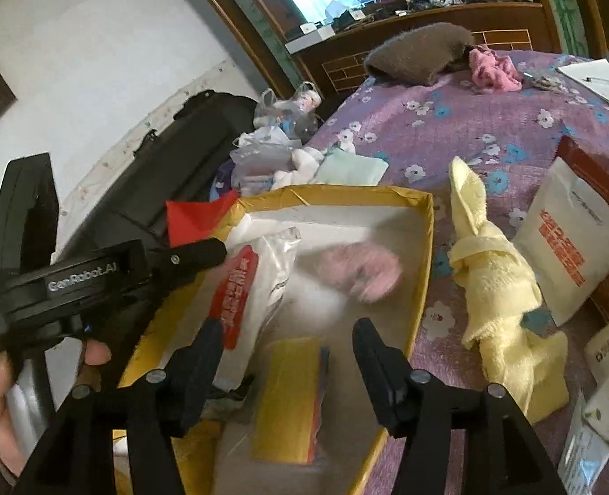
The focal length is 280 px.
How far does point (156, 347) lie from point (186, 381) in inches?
6.42

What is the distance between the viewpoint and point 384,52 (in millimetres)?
392

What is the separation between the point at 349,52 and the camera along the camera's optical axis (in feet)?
3.272

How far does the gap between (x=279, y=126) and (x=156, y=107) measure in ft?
2.275

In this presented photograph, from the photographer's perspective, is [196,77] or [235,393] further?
[196,77]

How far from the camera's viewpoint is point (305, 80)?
1256mm

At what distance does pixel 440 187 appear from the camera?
0.762 feet

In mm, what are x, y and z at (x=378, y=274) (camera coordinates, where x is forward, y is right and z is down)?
(166, 46, 17)

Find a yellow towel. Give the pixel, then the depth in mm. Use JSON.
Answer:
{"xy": [495, 289], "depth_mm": 117}

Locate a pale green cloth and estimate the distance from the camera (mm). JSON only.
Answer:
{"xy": [351, 166], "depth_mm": 291}

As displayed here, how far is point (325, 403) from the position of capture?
5.89 inches

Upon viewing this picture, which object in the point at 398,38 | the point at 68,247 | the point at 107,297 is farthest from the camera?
the point at 68,247

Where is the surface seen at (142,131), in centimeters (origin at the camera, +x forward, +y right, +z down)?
(108.8, -78.1, -57.6)

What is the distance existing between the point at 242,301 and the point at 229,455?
0.352ft

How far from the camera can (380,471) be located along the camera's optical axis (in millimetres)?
114

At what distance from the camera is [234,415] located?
0.152 meters

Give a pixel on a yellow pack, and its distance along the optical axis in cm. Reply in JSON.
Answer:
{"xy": [291, 400], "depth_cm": 13.3}

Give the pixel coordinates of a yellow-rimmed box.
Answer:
(424, 235)

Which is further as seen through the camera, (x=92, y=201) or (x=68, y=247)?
(x=92, y=201)

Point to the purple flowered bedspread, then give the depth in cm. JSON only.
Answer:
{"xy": [469, 127], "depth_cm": 26.7}

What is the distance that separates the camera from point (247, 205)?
10.51 inches

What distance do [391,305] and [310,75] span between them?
1.395 m

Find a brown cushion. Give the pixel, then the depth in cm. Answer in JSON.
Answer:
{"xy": [416, 56], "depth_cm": 36.9}
